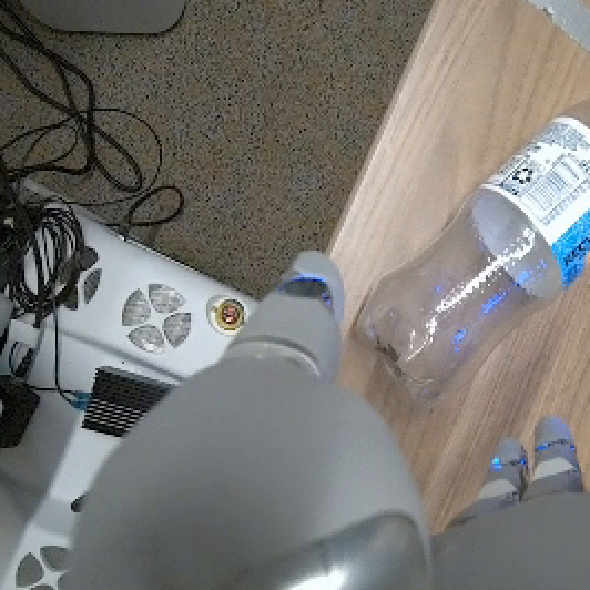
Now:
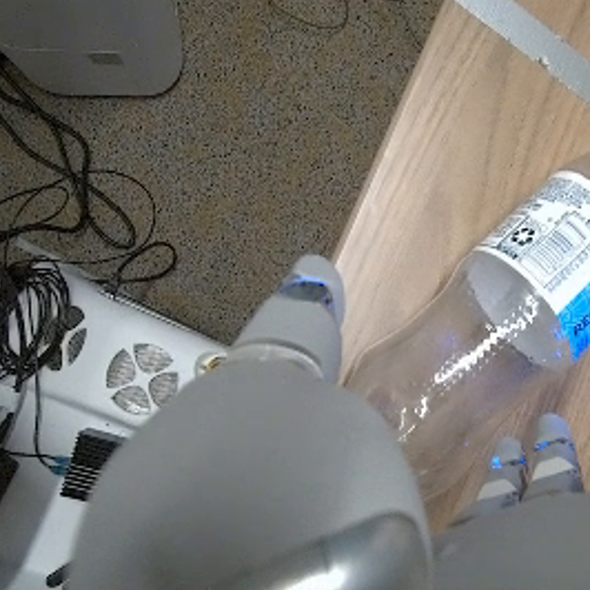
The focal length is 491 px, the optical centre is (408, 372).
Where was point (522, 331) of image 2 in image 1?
[519, 260]
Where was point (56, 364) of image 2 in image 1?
[73, 303]
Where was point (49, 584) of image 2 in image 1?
[73, 509]
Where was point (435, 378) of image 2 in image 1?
[441, 304]
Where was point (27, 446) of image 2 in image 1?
[48, 381]
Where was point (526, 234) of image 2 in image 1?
[526, 173]
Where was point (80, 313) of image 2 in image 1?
[95, 254]
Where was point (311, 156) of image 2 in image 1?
[316, 100]
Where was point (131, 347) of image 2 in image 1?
[145, 287]
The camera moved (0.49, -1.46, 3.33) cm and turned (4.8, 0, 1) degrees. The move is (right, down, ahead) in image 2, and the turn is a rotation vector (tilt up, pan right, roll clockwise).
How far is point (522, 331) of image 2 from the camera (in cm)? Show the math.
Match in image 1: (519, 260)
Lens distortion: small, but non-square pixels can throw off triangulation
Estimated depth ≈ 20.8 cm
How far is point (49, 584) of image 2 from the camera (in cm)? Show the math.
Match in image 1: (73, 509)
Lens distortion: small, but non-square pixels can throw off triangulation
Estimated depth ≈ 71.9 cm
